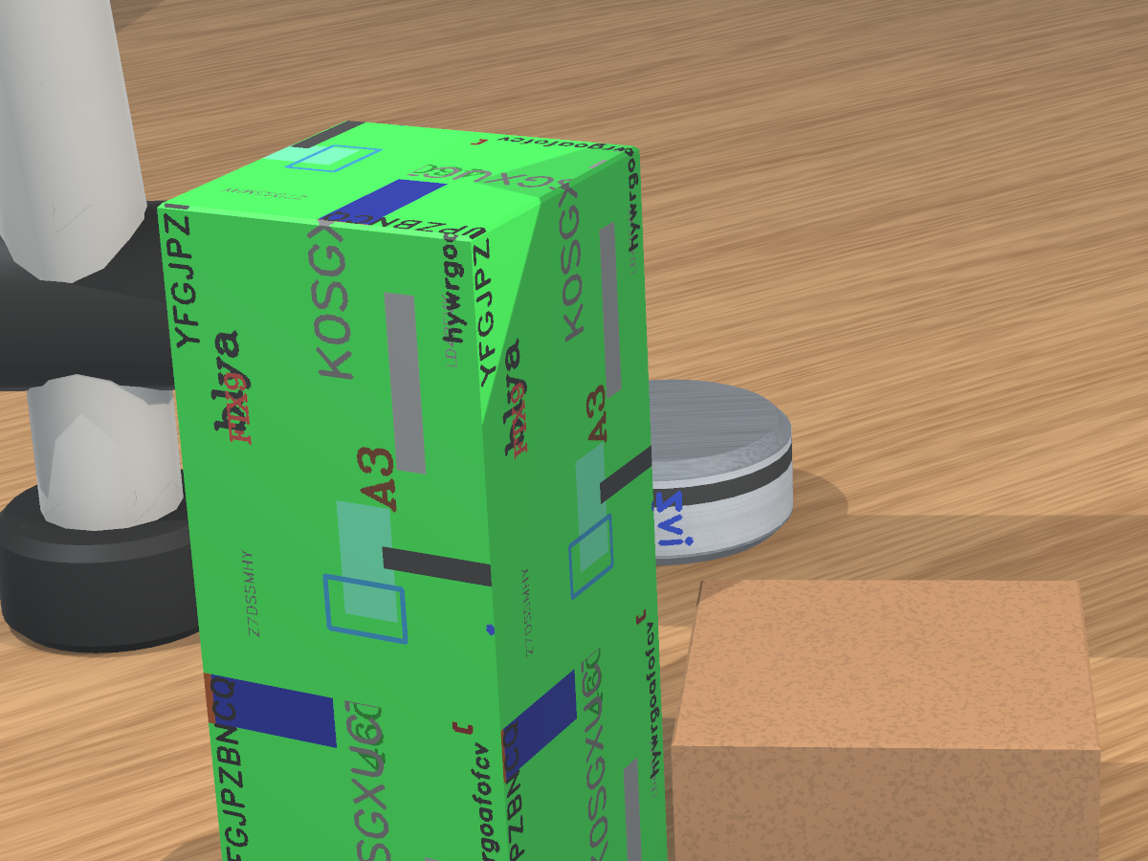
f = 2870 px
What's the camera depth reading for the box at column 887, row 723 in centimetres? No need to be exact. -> 67
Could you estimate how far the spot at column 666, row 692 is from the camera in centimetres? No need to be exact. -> 82
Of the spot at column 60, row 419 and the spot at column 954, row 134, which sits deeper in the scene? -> spot at column 954, row 134
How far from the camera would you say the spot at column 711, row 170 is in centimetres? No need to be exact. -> 134
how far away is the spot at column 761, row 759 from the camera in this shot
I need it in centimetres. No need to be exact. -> 66
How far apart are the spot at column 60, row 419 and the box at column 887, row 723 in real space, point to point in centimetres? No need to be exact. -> 30
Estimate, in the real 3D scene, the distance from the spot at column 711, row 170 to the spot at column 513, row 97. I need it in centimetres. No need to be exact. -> 19
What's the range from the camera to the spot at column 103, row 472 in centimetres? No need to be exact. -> 85
